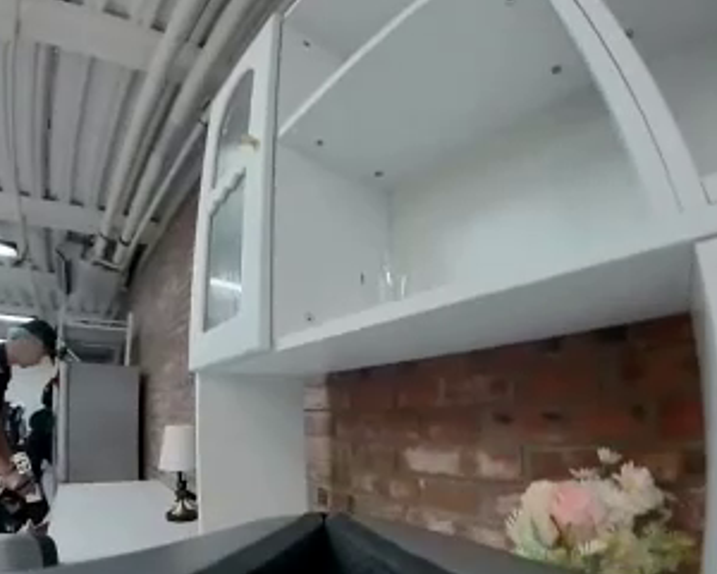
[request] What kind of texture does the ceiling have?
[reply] Ridged, with long parallel grooves
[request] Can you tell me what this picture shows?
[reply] An open, nearly empty white wall cabinet with a clear glass item inside, seen from below, with pale flowers beneath it and a lamp and a person in a cap off to the left.
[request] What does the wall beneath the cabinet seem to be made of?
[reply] Reddish-brown brick
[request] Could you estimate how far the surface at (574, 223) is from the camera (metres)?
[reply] Around 0.423m.
